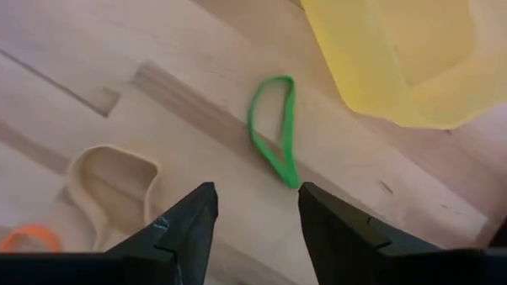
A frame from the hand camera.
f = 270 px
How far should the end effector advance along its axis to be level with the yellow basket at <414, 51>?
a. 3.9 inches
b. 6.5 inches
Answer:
a
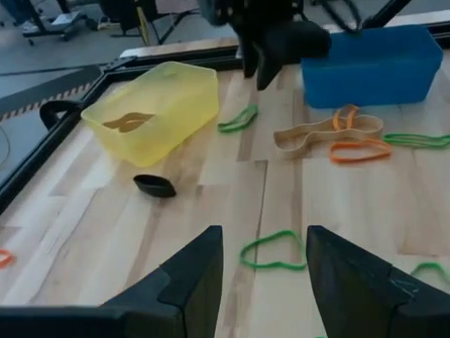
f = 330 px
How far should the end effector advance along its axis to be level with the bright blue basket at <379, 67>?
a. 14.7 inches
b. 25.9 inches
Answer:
a
